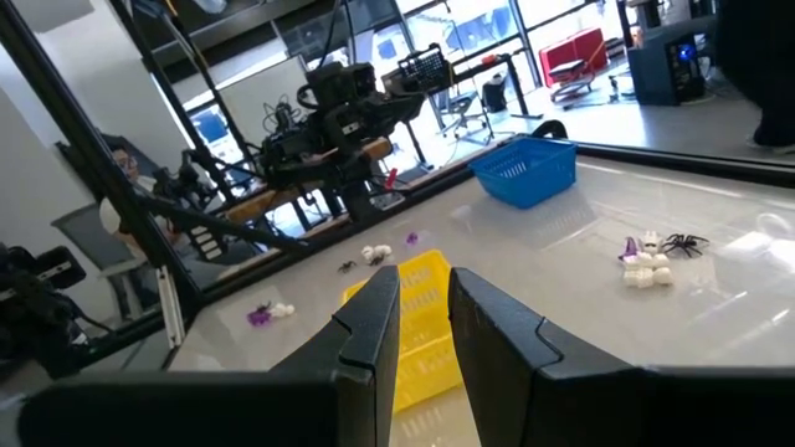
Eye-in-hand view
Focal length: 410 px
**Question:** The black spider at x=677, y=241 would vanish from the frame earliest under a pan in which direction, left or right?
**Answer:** left

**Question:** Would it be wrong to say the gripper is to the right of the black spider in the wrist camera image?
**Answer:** yes

